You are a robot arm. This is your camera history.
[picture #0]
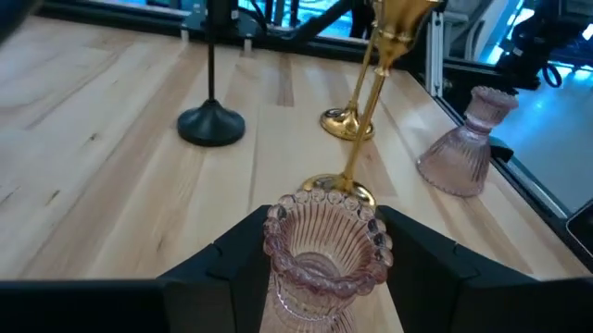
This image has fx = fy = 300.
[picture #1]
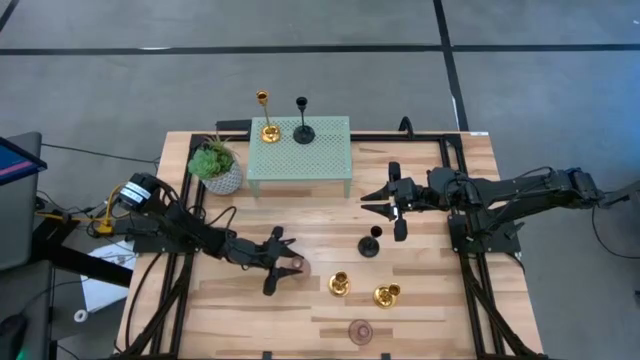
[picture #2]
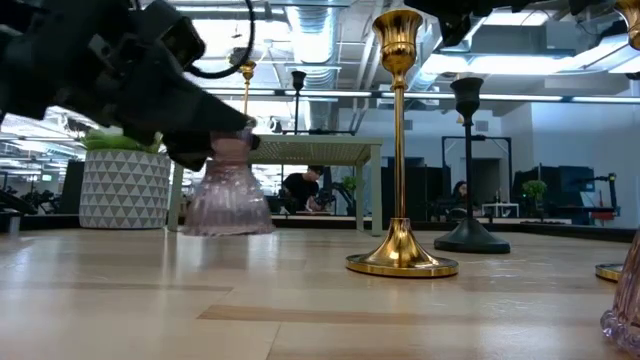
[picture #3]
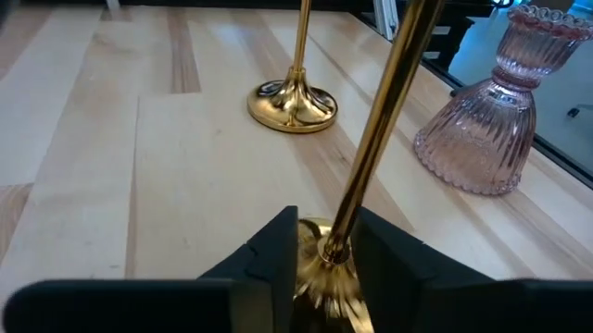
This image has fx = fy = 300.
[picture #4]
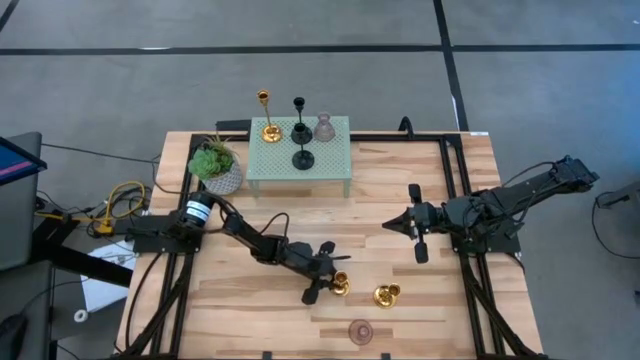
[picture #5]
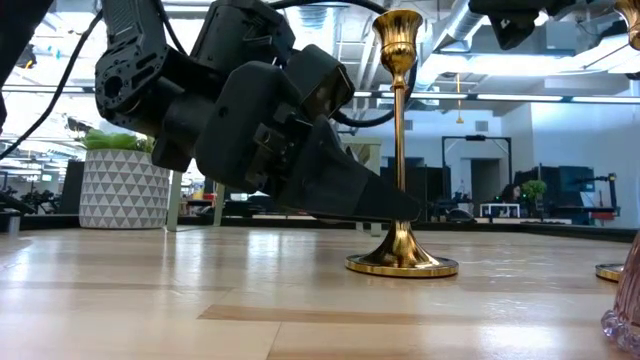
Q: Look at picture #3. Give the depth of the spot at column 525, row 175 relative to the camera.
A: About 20.6 cm
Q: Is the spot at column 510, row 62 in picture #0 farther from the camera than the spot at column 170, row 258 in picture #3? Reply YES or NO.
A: YES
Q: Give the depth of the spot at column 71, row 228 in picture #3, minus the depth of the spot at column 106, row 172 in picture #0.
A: -11.0 cm
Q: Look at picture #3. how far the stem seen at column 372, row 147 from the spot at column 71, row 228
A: About 14.1 cm
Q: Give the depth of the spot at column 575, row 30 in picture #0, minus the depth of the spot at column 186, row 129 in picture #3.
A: 32.8 cm
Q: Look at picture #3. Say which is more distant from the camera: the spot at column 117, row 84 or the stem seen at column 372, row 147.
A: The spot at column 117, row 84
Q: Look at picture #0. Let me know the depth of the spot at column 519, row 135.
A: About 223.0 cm
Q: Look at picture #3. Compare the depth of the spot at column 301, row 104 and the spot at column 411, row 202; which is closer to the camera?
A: The spot at column 411, row 202
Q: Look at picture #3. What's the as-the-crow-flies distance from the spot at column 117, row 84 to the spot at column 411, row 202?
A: About 23.0 cm
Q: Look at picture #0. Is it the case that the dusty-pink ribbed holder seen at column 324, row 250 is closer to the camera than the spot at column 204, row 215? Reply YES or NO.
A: YES
